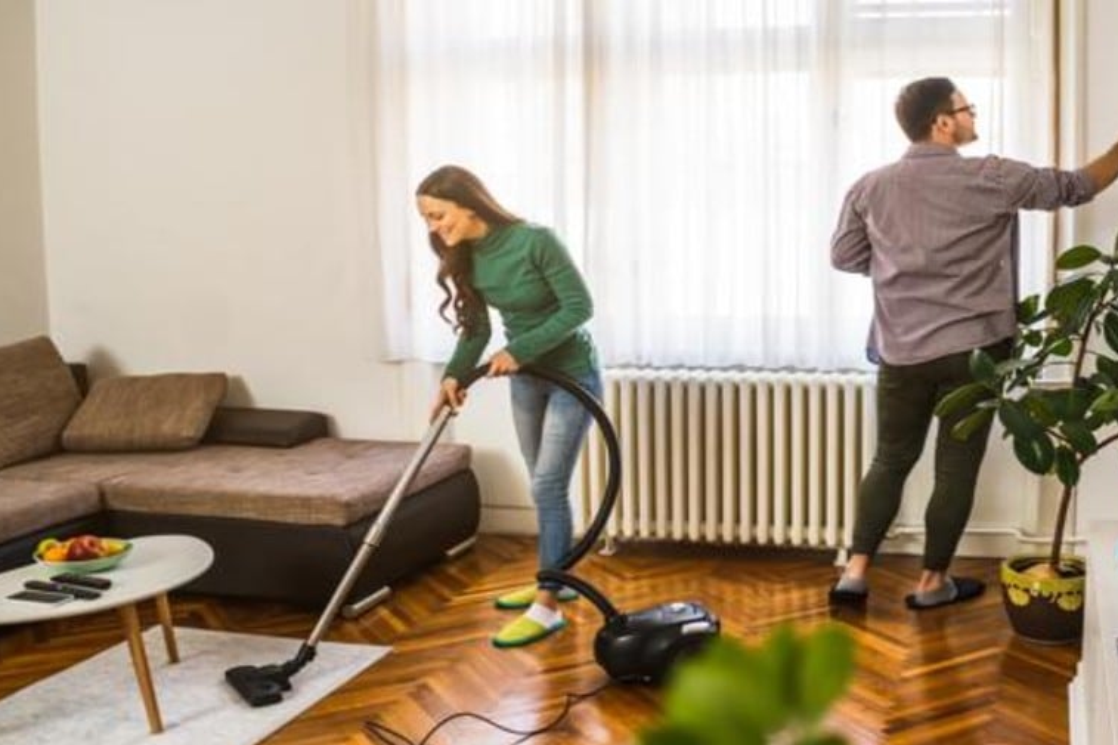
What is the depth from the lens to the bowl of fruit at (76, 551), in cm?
293.2
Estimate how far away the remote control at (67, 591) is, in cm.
279.4
